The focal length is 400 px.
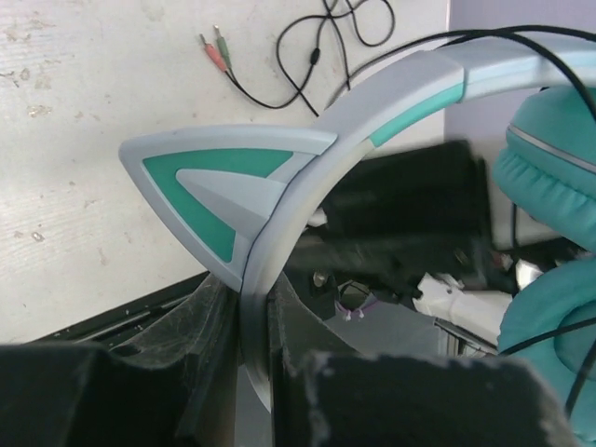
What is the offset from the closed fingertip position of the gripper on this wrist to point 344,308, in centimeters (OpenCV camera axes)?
(9.5, 12.8, 55.2)

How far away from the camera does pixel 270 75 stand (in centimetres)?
50.6

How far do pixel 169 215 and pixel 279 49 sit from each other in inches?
17.93

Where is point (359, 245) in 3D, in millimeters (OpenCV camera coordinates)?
(35, 13, 234)

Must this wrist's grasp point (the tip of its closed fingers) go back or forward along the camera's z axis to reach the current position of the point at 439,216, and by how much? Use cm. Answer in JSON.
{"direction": "forward", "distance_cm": 6.7}

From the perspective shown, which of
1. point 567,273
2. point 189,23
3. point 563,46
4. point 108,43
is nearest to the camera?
point 563,46

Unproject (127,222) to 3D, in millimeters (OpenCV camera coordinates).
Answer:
(-191, -1, 436)

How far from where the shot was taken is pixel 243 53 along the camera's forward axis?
1.561 ft

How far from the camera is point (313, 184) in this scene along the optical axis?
10.0 centimetres

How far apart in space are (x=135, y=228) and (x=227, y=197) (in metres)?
0.380

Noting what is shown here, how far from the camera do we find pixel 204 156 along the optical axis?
0.320 feet

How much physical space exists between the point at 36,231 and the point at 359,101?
0.396 meters

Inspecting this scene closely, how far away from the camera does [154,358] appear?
0.065m

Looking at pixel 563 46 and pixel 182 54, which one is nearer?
pixel 563 46

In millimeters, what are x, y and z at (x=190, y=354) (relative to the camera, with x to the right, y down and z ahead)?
(-19, 23, 69)

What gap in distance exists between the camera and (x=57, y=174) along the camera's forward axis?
15.00 inches

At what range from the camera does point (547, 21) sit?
632mm

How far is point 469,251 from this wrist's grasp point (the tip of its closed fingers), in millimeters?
122

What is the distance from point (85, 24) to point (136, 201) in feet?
0.592

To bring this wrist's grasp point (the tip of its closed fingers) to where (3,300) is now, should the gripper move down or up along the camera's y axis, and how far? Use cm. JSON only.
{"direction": "down", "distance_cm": 5.8}

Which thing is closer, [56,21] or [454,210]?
[454,210]

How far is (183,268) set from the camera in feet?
1.624

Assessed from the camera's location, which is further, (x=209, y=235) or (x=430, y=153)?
(x=430, y=153)

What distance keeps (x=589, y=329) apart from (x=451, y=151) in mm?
97

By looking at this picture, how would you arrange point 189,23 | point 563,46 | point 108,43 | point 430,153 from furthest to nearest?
point 189,23, point 108,43, point 430,153, point 563,46

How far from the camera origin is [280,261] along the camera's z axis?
0.111m

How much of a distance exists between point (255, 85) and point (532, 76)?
0.437 meters
